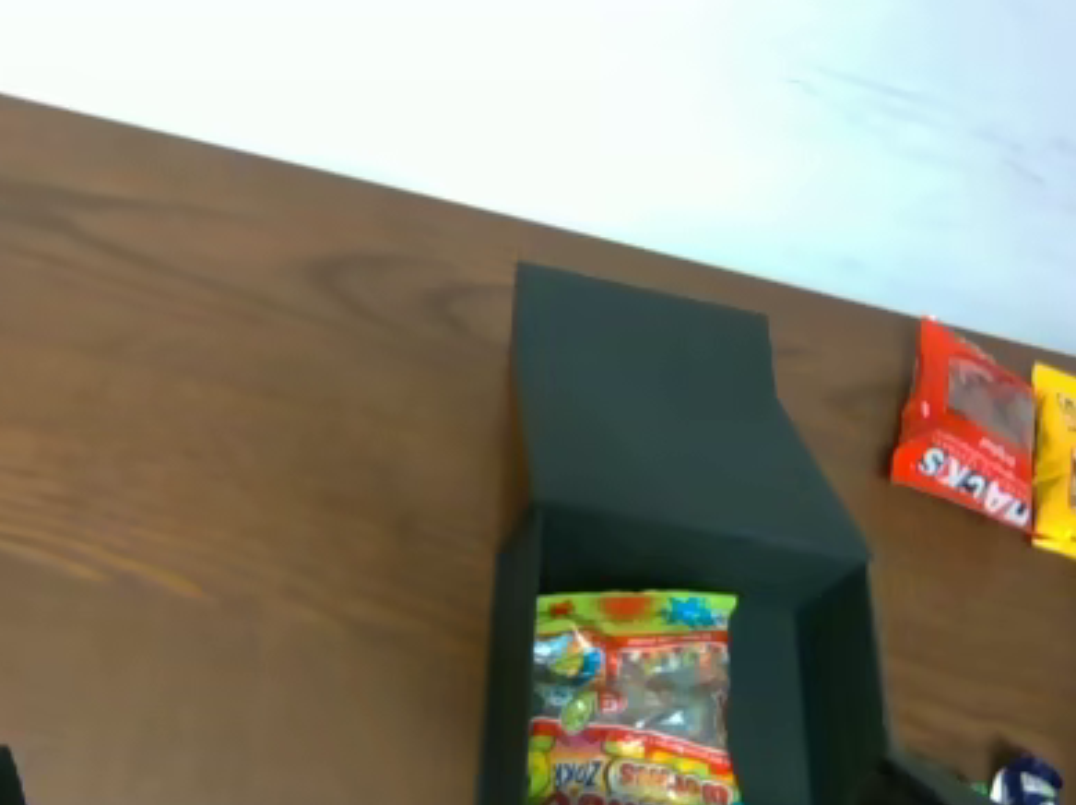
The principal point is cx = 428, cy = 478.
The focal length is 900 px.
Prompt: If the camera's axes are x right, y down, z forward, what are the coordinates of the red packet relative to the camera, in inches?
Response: (14.4, -0.4, 24.2)

